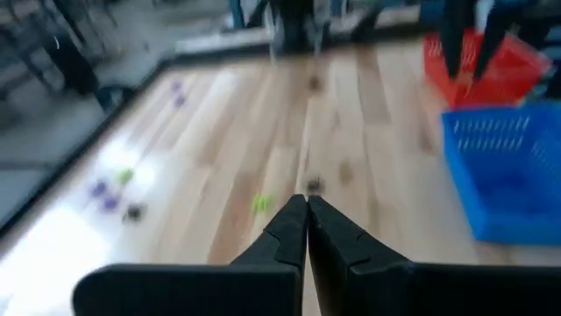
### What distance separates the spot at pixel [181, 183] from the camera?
42.0 cm

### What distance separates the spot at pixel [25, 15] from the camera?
305.3 cm

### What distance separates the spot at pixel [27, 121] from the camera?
290.7 cm

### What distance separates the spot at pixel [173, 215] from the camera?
37.4 cm

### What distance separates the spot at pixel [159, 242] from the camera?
34.6 cm

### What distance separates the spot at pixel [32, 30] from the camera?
308.0 cm

